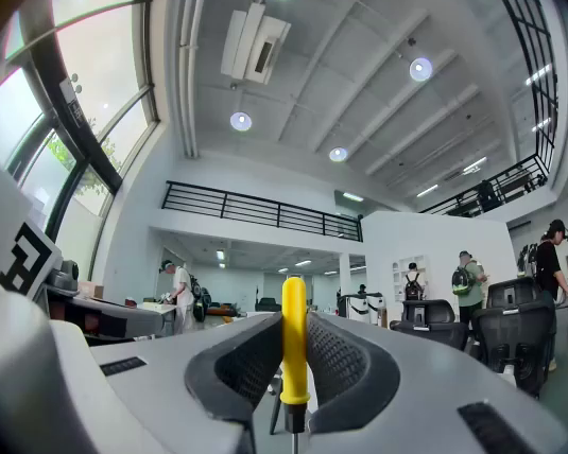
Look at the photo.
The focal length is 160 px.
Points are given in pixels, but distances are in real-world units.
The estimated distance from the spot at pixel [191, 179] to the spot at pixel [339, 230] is 4.82 meters.
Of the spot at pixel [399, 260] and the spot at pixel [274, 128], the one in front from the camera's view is the spot at pixel [399, 260].
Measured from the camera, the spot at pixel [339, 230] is 5.22 meters away.
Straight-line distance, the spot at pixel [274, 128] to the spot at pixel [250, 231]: 3.48 meters.
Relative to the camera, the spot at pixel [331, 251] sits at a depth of 4.55 meters.
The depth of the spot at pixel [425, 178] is 5.59 meters.
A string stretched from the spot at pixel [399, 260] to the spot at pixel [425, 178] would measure 5.04 meters.
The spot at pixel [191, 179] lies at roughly 4.18 meters from the camera.
